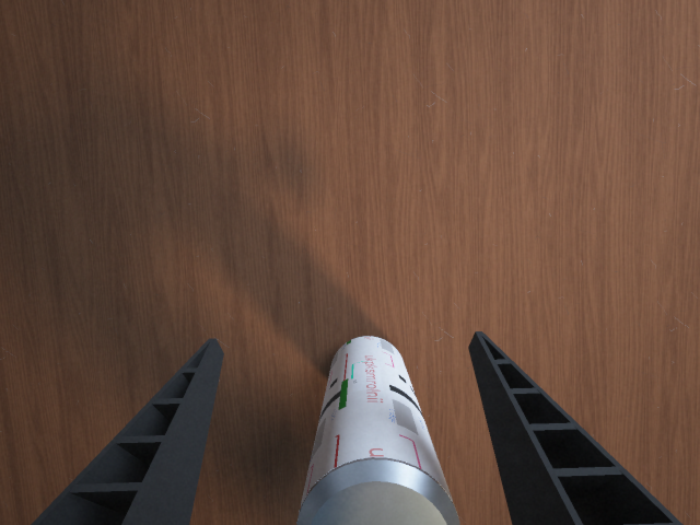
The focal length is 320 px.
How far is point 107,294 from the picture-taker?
23.3 centimetres

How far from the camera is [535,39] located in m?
0.211

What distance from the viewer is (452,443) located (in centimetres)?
23.4

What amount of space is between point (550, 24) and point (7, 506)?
53.1 centimetres

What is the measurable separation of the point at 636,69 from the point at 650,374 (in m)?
0.209

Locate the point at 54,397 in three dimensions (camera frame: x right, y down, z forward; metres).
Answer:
(-0.223, 0.102, 0.241)

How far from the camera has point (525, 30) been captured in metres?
0.210

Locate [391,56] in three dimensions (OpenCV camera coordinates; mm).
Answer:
(28, -139, 214)

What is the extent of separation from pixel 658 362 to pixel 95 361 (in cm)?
40.8

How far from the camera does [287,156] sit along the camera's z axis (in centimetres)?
22.1

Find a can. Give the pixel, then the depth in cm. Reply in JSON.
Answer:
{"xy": [373, 447], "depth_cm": 10.6}

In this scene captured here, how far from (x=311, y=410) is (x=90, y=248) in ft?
0.654

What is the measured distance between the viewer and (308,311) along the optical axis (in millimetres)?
230

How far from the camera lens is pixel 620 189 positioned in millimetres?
217

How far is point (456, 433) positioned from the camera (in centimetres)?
23.4
